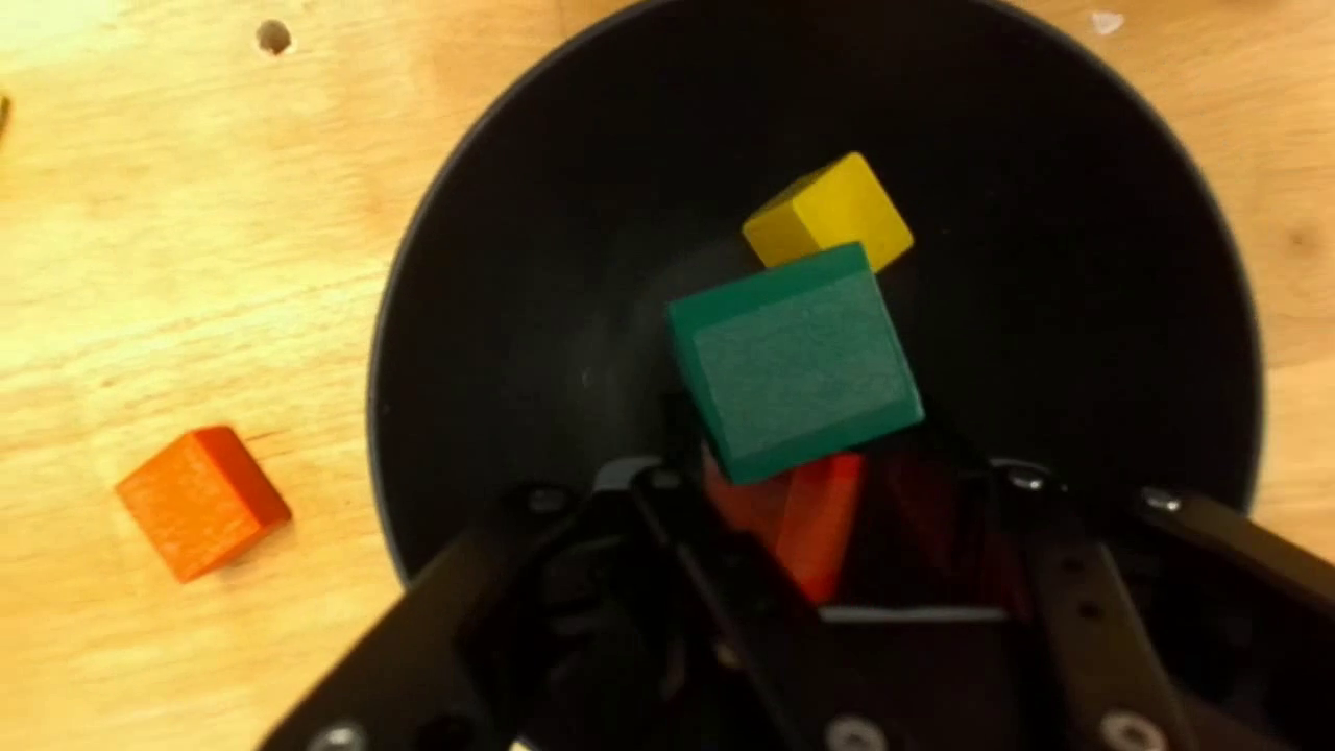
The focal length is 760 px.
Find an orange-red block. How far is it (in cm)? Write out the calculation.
Pixel: (201, 499)
Edge pixels: (165, 449), (240, 553)
Apparent span = sqrt((240 - 165)^2 + (553 - 449)^2) = 128 px
Physical span ≈ 3.4 cm
Distance = focal length * physical span / apparent span = 760 * 3.4 / 128 = 20.2 cm
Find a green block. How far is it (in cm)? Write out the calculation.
Pixel: (790, 353)
Edge pixels: (695, 399), (892, 327)
Apparent span = sqrt((892 - 695)^2 + (399 - 327)^2) = 210 px
Physical span ≈ 4.0 cm
Distance = focal length * physical span / apparent span = 760 * 4.0 / 210 = 14.5 cm
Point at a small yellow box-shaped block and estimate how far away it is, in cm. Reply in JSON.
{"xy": [831, 212], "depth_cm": 17.3}
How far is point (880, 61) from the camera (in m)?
0.157
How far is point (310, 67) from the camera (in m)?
0.213
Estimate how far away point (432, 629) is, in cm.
9.0
